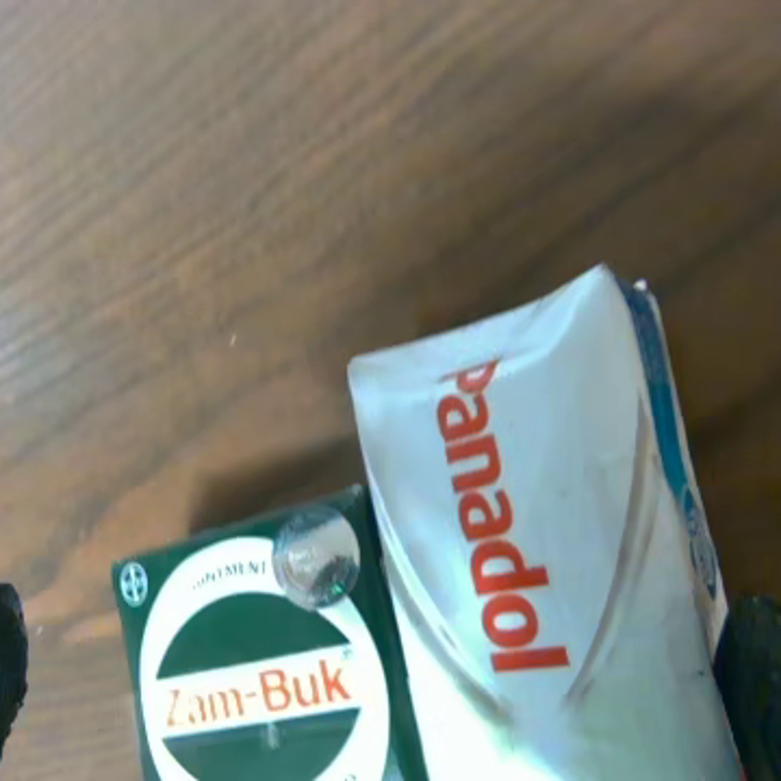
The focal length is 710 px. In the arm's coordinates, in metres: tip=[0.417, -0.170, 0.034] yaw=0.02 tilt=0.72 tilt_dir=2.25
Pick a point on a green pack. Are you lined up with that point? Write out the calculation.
Green pack: pixel (261, 647)
Where the gripper would land if lowered vertically: (400, 631)
Gap right in the picture ≈ -0.025 m
Gap up in the picture ≈ -0.004 m
Picture right, in the arm's axes = (cos(yaw), sin(yaw)) = (cos(0.02), sin(0.02)) = (1.000, 0.020)
Picture up, in the arm's axes = (-sin(yaw), cos(yaw)) = (-0.020, 1.000)
Move = gap right × picture right + gap up × picture up = -0.025 × (1.000, 0.020) + (-0.004) × (-0.020, 1.000) = (-0.025, -0.005) m
Target = tip + move = (0.417, -0.170) + (-0.025, -0.005) = (0.392, -0.175) m
Distance to move = √((-0.025)² + (-0.005)²) = 0.025 m
Lined up (within 0.02 m)? 0.025 ≥ 0.02, so no
